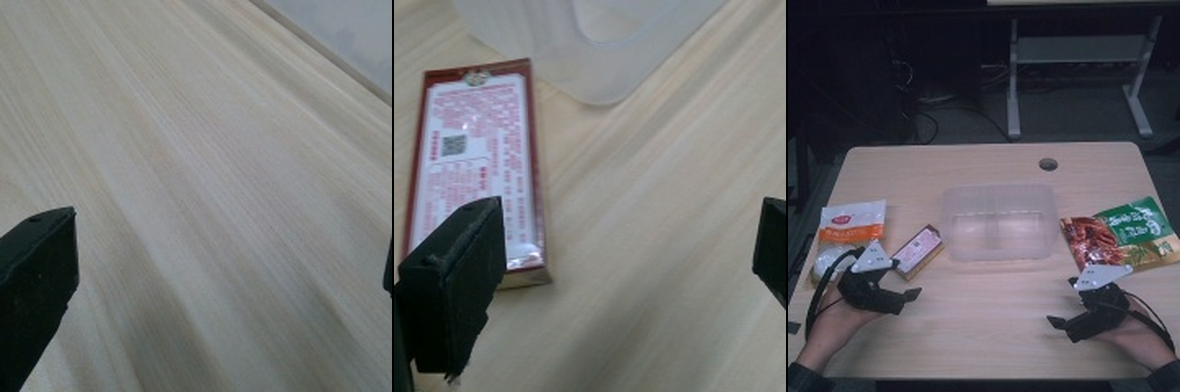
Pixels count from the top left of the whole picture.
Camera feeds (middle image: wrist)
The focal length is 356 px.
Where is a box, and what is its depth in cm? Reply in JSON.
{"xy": [476, 167], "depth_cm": 16.4}
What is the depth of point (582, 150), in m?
0.194
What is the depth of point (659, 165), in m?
0.189
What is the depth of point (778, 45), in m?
0.229
